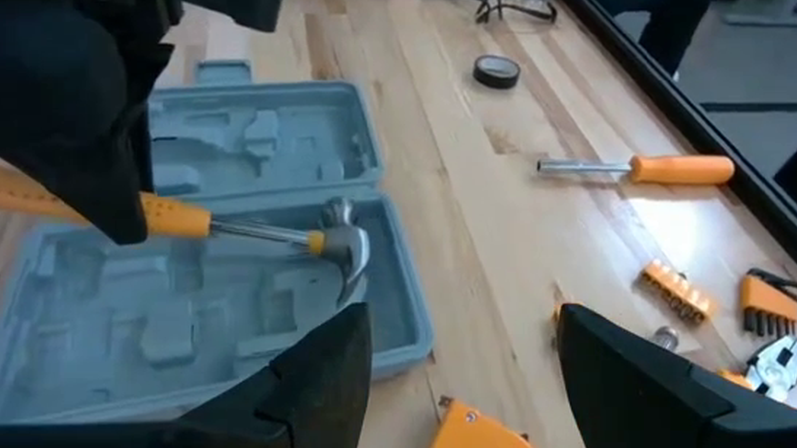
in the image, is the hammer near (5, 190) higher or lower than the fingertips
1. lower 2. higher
2. higher
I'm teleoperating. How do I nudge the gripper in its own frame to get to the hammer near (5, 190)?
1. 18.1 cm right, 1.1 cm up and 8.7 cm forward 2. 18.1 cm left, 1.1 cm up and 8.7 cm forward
2. 18.1 cm left, 1.1 cm up and 8.7 cm forward
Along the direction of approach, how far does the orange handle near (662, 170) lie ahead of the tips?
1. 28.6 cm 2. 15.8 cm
1. 28.6 cm
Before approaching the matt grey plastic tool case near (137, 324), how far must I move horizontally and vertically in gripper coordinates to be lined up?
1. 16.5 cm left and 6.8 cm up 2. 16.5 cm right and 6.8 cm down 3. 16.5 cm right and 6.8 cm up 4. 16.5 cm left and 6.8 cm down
4. 16.5 cm left and 6.8 cm down
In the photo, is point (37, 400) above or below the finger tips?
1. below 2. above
1. below
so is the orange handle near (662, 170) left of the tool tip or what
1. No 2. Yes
1. No
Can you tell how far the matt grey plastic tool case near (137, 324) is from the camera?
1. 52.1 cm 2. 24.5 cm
2. 24.5 cm
